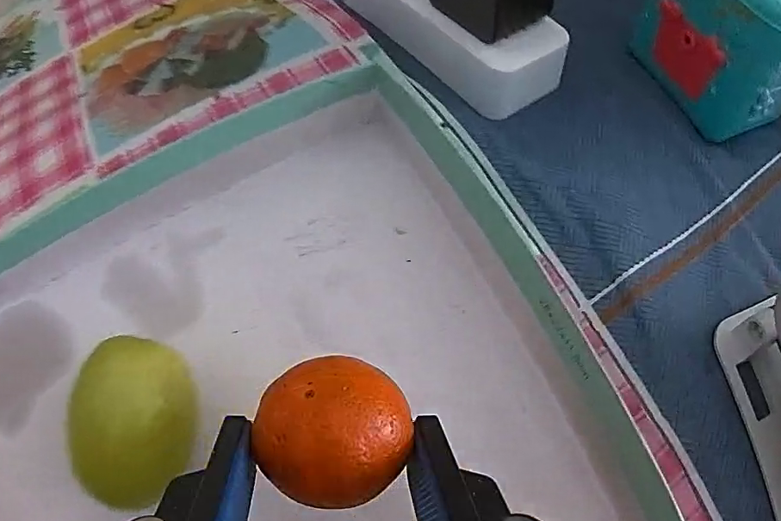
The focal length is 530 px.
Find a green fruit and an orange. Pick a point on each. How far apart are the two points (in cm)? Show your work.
Green fruit: at (134, 401), depth ≈ 13.0 cm
Orange: at (330, 428), depth ≈ 10.3 cm
Difference across the image ≈ 5.1 cm
Depth difference = 13.0 − 10.3 = 2.7 cm
Distance = √(difference across the image² + depth difference²) = √(5.1² + 2.7²) = 5.8 cm
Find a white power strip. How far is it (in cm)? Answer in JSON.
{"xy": [507, 75], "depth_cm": 18.2}
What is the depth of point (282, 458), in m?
0.105
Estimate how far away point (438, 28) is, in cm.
19.3
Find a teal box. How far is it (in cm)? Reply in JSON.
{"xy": [737, 24], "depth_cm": 13.5}
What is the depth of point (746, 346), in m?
0.145
